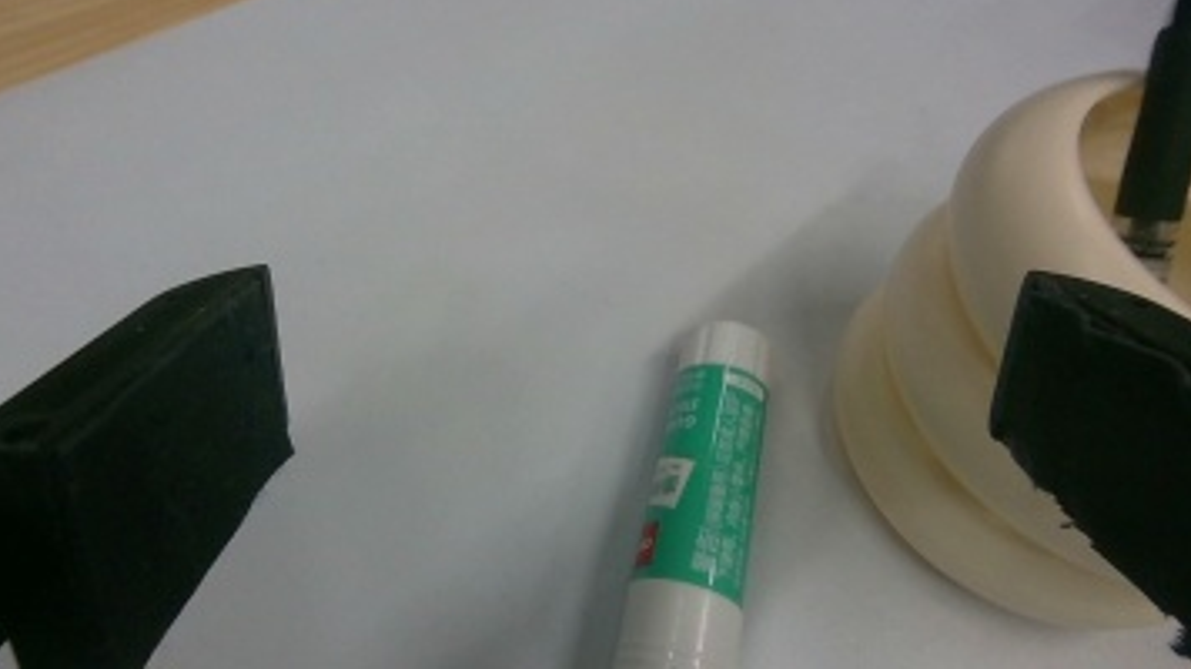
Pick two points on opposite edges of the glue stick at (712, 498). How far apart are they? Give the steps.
True size ≈ 2.4 cm
Edge pixels: (651, 492), (754, 503)
Size in the image = √((754 − 651)² + (503 − 492)²) = 104 px
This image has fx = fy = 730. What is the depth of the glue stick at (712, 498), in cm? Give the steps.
Depth = focal length × true size ÷ size in the image = 730 × 2.4 ÷ 104 = 16.8 cm
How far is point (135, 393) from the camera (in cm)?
6.3
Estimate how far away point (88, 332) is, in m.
0.20
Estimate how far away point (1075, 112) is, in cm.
14.6
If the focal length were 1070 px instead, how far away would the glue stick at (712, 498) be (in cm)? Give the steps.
Depth = focal length × true size ÷ size in the image = 1070 × 2.4 ÷ 104 = 24.7 cm
